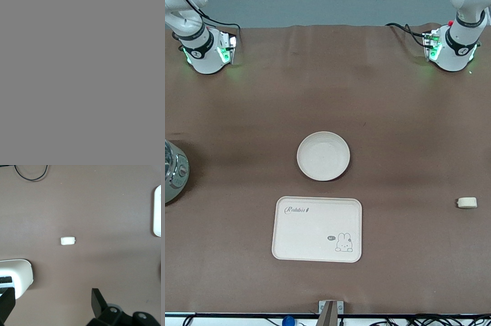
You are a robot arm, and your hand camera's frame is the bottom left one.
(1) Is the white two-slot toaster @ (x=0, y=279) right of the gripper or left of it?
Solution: Left.
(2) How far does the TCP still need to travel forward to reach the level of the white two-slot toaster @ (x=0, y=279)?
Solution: Around 338 millimetres.
